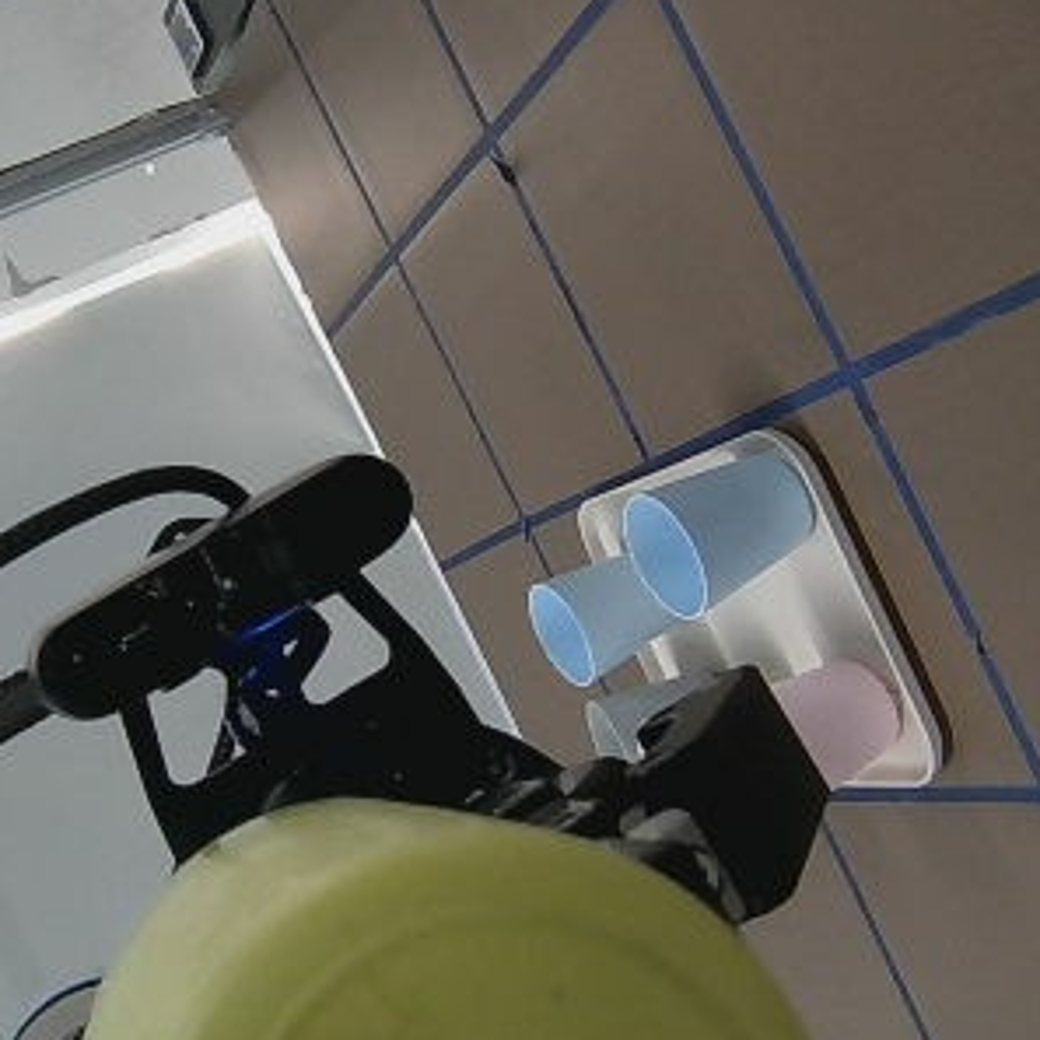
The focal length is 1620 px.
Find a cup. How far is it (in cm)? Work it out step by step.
Pixel: (702, 534)
Edge pixels: (638, 572), (803, 480)
Apparent size = √((803 - 638)² + (572 - 480)²) = 189 px
Physical size ≈ 10.4 cm
Depth = focal length · physical size / apparent size = 1620 · 10.4 / 189 = 89.1 cm
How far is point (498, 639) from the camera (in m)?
1.476
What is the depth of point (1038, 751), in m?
0.828
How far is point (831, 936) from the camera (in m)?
1.143
